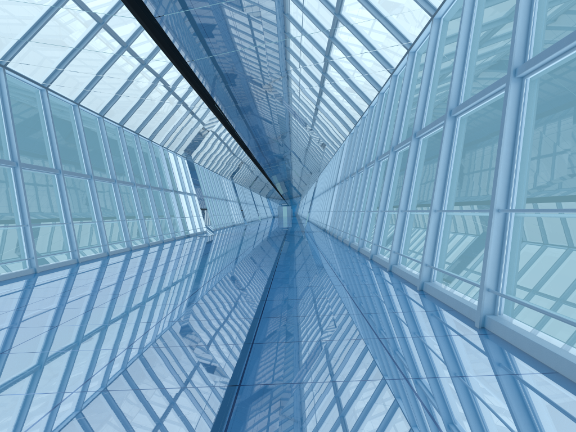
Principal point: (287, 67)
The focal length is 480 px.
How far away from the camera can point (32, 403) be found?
274 cm

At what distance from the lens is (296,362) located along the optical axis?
3287mm

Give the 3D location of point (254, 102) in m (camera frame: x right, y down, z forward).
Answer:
(-0.87, 0.91, 12.32)

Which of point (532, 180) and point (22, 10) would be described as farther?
point (532, 180)

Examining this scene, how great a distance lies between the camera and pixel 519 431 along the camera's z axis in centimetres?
217

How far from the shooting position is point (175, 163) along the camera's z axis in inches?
972

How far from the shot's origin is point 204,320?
470 centimetres

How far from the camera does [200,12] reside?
6542mm

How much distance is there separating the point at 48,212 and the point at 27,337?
30.6 meters

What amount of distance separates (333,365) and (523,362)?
1.23 meters

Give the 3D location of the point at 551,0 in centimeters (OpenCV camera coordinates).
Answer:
(2264, -578, 4092)

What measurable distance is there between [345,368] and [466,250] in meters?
23.1

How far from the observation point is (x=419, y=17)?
8.98m

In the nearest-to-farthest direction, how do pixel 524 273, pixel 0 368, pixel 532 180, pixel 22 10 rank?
pixel 0 368 → pixel 22 10 → pixel 524 273 → pixel 532 180

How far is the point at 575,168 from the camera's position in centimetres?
3356

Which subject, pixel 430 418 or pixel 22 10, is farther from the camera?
pixel 22 10

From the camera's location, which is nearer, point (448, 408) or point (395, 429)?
point (395, 429)

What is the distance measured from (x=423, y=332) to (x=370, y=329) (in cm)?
45

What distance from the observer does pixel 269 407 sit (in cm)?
255

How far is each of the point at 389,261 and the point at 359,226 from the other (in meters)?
13.5

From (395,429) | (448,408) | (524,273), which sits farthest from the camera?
(524,273)

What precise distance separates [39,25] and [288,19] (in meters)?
3.87

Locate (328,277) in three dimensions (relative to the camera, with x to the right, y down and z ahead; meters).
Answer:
(0.63, 3.25, 7.38)
